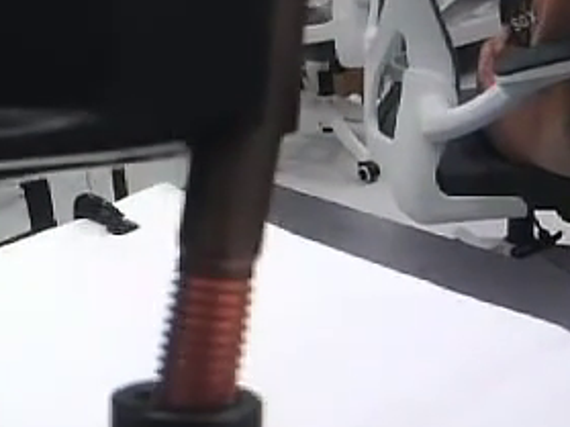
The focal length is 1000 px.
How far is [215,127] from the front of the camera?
0.335 feet

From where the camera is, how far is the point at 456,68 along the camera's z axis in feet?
5.27

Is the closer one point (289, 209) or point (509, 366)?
point (509, 366)

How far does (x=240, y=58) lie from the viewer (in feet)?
0.33

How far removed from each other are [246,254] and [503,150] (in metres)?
1.62

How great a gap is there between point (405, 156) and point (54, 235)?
3.210 ft

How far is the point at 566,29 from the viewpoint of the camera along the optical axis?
4.858 ft

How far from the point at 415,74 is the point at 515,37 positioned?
0.16 meters

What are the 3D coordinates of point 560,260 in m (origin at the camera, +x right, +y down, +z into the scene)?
(0.558, 0.097, 2.108)

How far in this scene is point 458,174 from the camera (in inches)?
67.18

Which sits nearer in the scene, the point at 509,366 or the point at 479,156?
the point at 509,366

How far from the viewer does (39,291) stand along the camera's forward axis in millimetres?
712

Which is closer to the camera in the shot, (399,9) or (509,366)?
(509,366)

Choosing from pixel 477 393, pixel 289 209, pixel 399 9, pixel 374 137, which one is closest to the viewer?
pixel 477 393

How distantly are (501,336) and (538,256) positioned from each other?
149.1cm

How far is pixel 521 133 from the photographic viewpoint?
5.358 ft

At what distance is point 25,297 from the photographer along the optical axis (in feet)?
2.31

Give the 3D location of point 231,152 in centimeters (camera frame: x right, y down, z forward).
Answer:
(-0.5, -0.6, 10.3)

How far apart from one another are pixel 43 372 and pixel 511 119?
1.16 metres

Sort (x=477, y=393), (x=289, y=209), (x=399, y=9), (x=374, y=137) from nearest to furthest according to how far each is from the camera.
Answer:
(x=477, y=393), (x=289, y=209), (x=399, y=9), (x=374, y=137)

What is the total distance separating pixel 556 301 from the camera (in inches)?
25.53

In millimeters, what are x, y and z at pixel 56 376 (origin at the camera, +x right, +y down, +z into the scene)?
(-139, 100, 597)
